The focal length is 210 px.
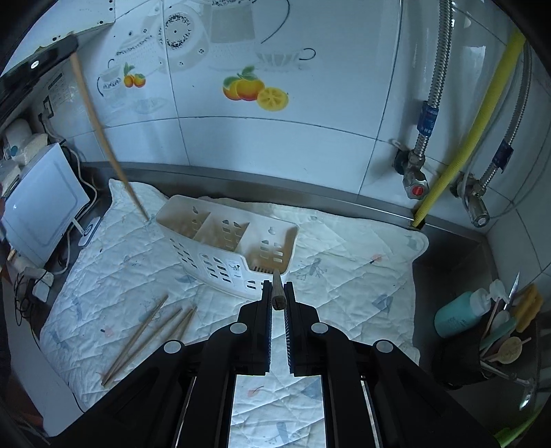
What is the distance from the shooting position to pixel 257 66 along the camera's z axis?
0.721 ft

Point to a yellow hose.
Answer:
(483, 117)

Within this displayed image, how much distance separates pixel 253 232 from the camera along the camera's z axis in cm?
28.7

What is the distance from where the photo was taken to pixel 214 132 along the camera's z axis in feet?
1.06

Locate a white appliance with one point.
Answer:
[41,207]

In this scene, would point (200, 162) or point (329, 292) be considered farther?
point (200, 162)

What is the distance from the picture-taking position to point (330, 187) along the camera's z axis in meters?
0.35

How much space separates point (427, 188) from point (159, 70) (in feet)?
1.46

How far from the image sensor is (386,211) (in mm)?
327

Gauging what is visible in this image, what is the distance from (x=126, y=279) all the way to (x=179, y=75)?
0.39 metres

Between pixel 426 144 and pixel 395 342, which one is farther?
pixel 395 342

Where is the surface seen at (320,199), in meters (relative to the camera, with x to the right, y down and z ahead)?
(0.076, -0.058, 0.350)

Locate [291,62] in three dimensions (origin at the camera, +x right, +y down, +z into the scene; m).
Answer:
(0.021, -0.221, 0.207)

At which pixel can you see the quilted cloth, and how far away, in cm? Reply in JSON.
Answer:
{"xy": [344, 276], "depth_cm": 37.1}

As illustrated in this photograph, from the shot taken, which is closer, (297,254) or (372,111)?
(372,111)

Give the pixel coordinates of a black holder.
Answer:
(482,358)

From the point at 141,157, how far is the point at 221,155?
22.6cm

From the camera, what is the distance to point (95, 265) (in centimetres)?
36.3

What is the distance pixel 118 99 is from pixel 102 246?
1.141 feet

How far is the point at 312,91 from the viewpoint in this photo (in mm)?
233

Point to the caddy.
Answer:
(227,248)

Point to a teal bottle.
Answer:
(455, 314)

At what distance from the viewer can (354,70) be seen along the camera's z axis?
19.3cm
